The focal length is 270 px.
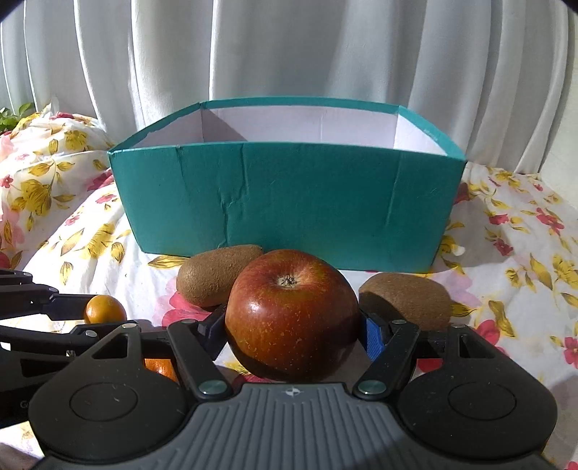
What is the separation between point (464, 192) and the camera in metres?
0.335

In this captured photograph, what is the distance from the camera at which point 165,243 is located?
227 millimetres

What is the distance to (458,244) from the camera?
0.246m

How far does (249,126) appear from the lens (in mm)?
347

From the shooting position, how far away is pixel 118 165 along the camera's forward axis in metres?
0.179

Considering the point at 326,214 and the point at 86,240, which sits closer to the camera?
the point at 326,214

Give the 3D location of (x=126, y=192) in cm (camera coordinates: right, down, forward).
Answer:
(-14.2, -4.4, 19.5)

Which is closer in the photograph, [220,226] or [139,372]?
[139,372]

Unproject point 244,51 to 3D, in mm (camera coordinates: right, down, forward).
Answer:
(-77, -305, 343)

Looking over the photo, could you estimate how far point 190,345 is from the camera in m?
0.075

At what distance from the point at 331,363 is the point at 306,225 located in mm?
115

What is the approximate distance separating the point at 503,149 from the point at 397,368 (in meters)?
0.598

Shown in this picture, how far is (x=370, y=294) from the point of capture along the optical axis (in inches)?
6.69

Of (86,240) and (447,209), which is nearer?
(447,209)

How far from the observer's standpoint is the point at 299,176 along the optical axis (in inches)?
6.78

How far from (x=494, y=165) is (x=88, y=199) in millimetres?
779

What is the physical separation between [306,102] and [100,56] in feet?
1.439

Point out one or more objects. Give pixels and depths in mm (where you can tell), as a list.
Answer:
- teal box [289,202]: 186 mm
- orange [160,366]
